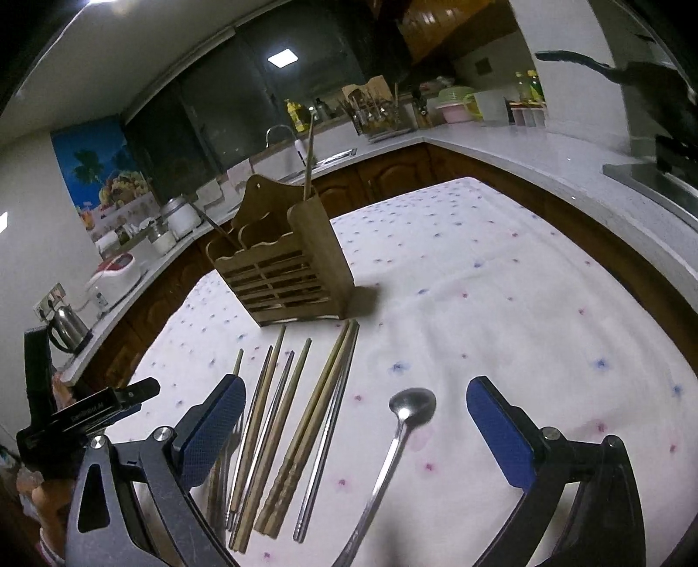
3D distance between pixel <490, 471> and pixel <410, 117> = 1793 mm
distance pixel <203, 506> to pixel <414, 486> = 192 mm
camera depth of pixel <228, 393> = 93 mm
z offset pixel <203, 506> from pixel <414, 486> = 21 mm
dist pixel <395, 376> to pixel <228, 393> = 153 mm
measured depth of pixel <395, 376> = 217 mm
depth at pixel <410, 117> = 1387 mm
